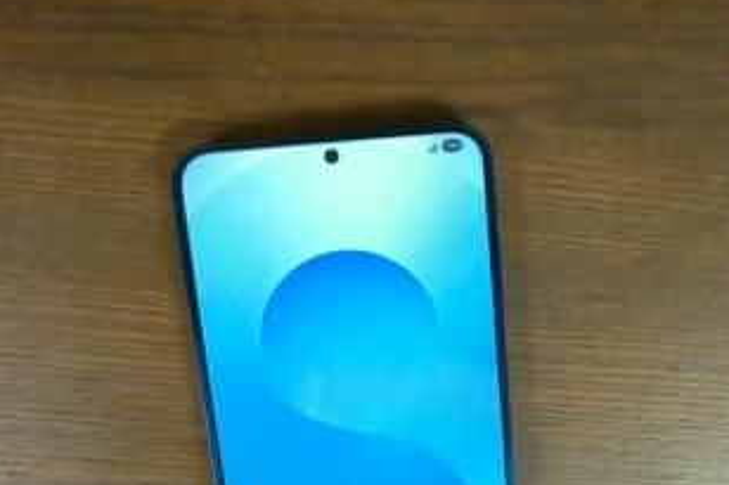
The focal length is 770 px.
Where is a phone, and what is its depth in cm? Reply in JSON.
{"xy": [339, 235], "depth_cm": 18.5}
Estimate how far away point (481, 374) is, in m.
0.20
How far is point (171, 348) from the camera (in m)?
0.20
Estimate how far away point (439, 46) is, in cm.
18.9
